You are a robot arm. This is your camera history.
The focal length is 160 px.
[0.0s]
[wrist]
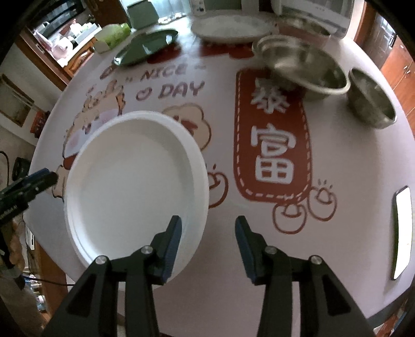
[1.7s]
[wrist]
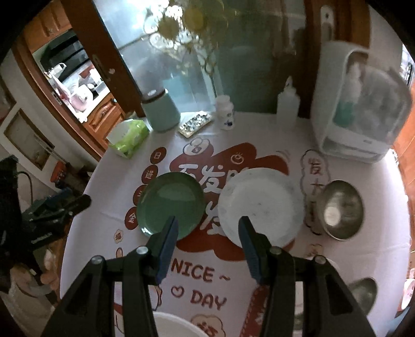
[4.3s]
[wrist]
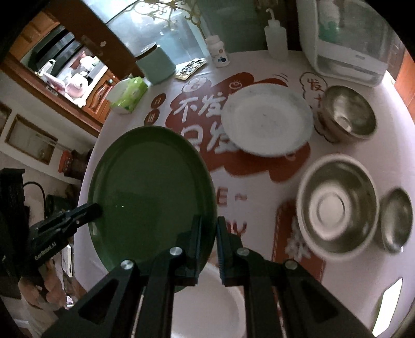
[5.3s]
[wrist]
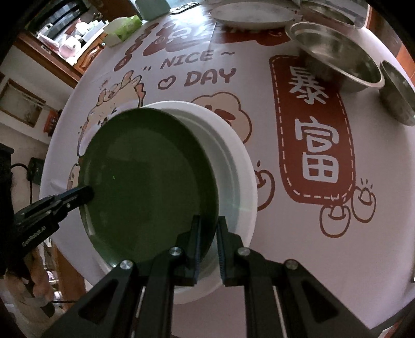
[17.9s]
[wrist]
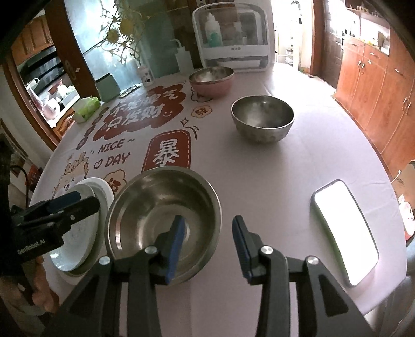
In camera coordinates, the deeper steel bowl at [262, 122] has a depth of 10.7 inches.
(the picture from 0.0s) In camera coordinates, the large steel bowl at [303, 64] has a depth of 7.2 inches.
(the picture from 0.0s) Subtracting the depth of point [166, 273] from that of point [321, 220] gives 2.6 inches.
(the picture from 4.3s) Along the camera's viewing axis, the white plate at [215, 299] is 8.6 inches out.
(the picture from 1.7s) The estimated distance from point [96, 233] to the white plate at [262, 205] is 18.6 inches.
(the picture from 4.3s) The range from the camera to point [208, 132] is 12.9 inches.
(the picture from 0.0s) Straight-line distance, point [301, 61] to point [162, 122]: 10.0 inches.
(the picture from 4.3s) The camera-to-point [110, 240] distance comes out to 6.2 inches.
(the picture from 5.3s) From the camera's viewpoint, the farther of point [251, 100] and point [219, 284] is point [251, 100].
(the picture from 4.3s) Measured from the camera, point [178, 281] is 2.6 inches away.
